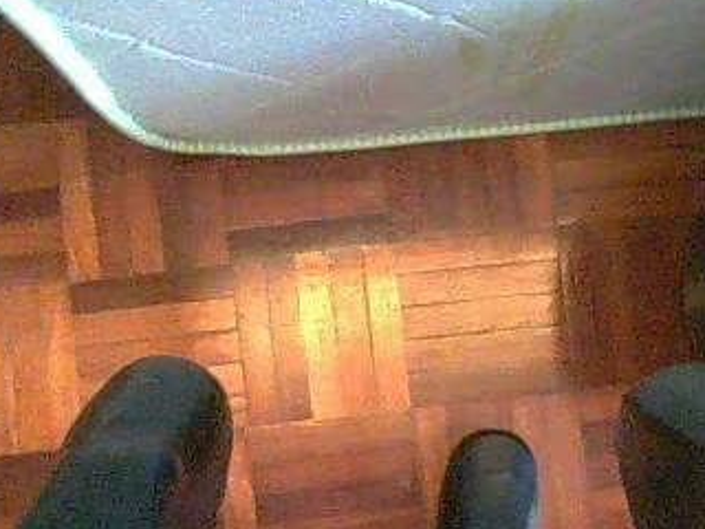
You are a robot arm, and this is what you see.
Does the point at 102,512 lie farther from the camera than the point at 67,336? no
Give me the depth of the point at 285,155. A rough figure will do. 669 mm
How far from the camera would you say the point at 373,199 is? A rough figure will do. 664 mm
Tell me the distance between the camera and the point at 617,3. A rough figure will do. 450 mm
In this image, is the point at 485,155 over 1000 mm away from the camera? no
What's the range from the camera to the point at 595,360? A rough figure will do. 650 mm
